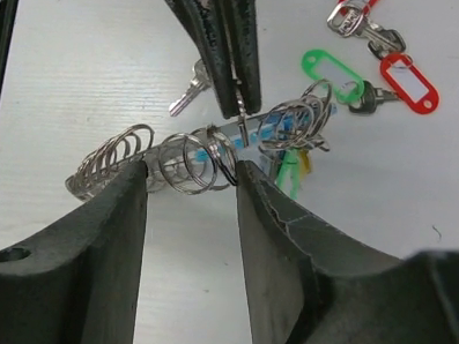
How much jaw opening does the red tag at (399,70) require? 0.023 m.
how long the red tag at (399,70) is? 0.048 m.
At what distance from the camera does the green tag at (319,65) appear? 0.319 m.
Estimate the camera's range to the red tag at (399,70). 0.311 m.
